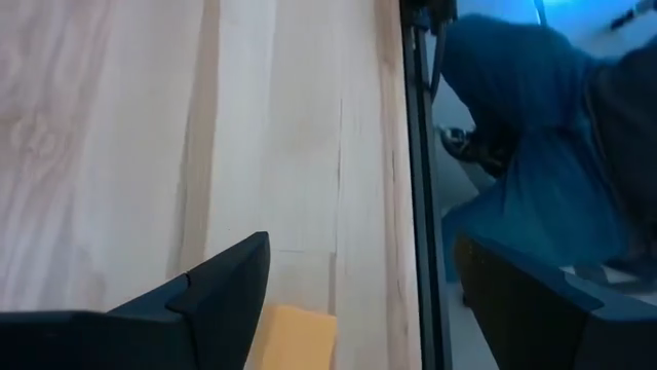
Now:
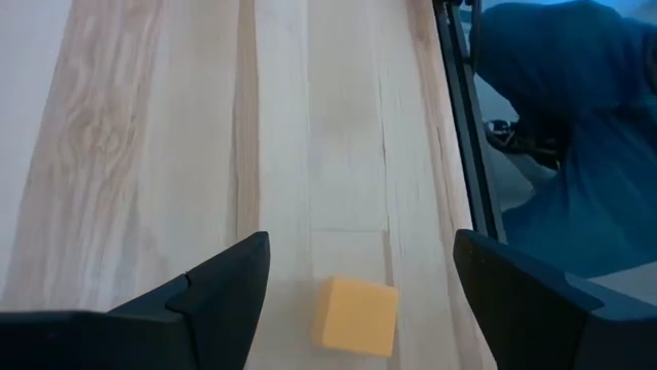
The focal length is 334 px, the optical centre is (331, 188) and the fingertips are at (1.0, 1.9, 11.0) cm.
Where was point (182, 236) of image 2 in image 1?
[121, 251]
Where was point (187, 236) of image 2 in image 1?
[127, 251]
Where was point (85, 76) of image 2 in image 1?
[18, 66]
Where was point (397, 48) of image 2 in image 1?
[362, 69]
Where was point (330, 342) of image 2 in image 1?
out of view
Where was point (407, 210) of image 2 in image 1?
[355, 231]
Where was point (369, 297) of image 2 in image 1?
[309, 326]
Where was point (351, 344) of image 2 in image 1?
out of view
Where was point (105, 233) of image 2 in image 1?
[32, 243]
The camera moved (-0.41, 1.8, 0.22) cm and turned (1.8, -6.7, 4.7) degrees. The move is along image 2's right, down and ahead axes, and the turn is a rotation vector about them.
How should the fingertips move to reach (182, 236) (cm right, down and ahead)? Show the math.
Same point in image 1: (121, 251)
Lens distortion: small
With the camera's turn undone = (121, 251) rotated by (-1.8, 6.7, -4.7) degrees = (177, 272)
Disparity in y = 272 - 236 = 36 px
Pixels from centre = 272 - 188 = 84 px
Depth = (focal length * move down - pixels from centre * move ahead) / disparity = (334 * 1.8 - 84 * 0.22) / 36 = (601.2 - 18.48) / 36 = 582.72 / 36 = 16.2 cm
Right of the camera = (x - centre x) * depth / focal length = (182 - 331) * 16.2 / 334 = -7.2 cm
Down from the camera = (y - centre y) * depth / focal length = (236 - 188) * 16.2 / 334 = 2.3 cm
Offset = (right, down, depth) - fingertips = (-7.2, 2.3, 16.2) - (1.0, 1.9, 11.0) = (-8.2, 0.4, 5.2) cm
If I closed now, would that point be between the fingertips? no
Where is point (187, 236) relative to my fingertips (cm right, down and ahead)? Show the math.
Same point in image 1: (127, 251)
Lens distortion: small
With the camera's turn undone = (127, 251) rotated by (-1.8, 6.7, -4.7) degrees = (182, 272)
Disparity in y = 272 - 236 = 36 px
Pixels from centre = 272 - 188 = 84 px
Depth = (focal length * move down - pixels from centre * move ahead) / disparity = (334 * 1.8 - 84 * 0.22) / 36 = (601.2 - 18.48) / 36 = 582.72 / 36 = 16.2 cm
Right of the camera = (x - centre x) * depth / focal length = (187 - 331) * 16.2 / 334 = -7.0 cm
Down from the camera = (y - centre y) * depth / focal length = (236 - 188) * 16.2 / 334 = 2.3 cm
Offset = (right, down, depth) - fingertips = (-7.0, 2.3, 16.2) - (1.0, 1.9, 11.0) = (-8.0, 0.4, 5.2) cm
If I closed now, would that point be between the fingertips? no
